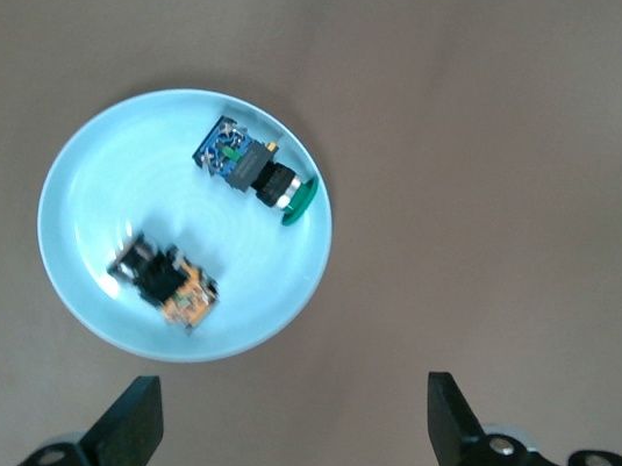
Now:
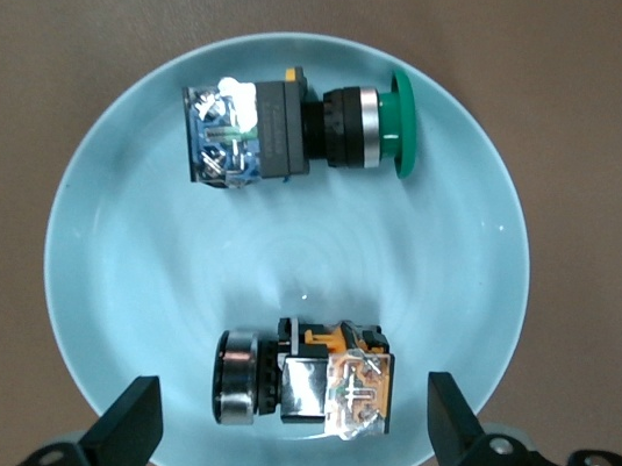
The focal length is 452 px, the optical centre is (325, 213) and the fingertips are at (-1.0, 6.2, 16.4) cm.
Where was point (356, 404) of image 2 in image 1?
[183, 312]
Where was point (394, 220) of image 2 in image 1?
[263, 238]
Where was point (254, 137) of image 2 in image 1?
[235, 160]
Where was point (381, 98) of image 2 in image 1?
[301, 186]
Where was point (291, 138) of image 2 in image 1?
[251, 174]
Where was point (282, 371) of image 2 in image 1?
[161, 273]
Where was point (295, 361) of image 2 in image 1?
[170, 271]
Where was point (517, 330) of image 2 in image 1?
[276, 327]
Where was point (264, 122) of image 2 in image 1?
[245, 159]
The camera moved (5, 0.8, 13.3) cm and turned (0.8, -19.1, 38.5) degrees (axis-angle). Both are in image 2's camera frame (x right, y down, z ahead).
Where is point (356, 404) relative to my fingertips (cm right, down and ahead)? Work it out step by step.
In image 1: (183, 312)
Lens distortion: small
With the camera's turn undone = (183, 312) rotated by (-0.8, 19.1, -38.5) degrees = (419, 333)
Parallax in y = 333 - 404 = -71 px
Pixels from centre = 333 - 213 = 120 px
Depth = (focal length × move down - pixels from centre × move ahead) / parallax = (452 × 0.8 - 120 × 13.3) / (-71) = (361.6 - 1596) / (-71) = -1234.4 / (-71) = 17.4 cm
Right of the camera = (x - centre x) × depth / focal length = (356 - 325) × 17.4 / 452 = 1.2 cm
Down from the camera = (y - centre y) × depth / focal length = (404 - 213) × 17.4 / 452 = 7.4 cm
Offset = (right, down, depth) - fingertips = (1.2, 7.4, 17.4) - (-1.0, 6.2, 16.4) = (2.2, 1.2, 1.0) cm
Would closing now pinch that exact spot? maybe
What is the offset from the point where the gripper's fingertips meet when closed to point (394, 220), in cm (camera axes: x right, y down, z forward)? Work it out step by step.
In image 1: (263, 238)
Lens distortion: small
With the camera's turn undone = (263, 238) rotated by (-0.8, 19.1, -38.5) degrees = (436, 228)
Parallax in x = 436 - 394 = 42 px
Pixels from centre = 436 - 325 = 111 px
Depth = (focal length × move right - pixels from centre × move ahead) / parallax = (452 × 5 - 111 × 13.3) / 42 = (2260 - 1476.3) / 42 = 783.7 / 42 = 18.7 cm
Right of the camera = (x - centre x) × depth / focal length = (394 - 325) × 18.7 / 452 = 2.9 cm
Down from the camera = (y - centre y) × depth / focal length = (220 - 213) × 18.7 / 452 = 0.3 cm
Offset = (right, down, depth) - fingertips = (2.9, 0.3, 18.7) - (-1.0, 6.2, 16.4) = (3.9, -5.9, 2.3) cm
Would closing now pinch that exact spot? no
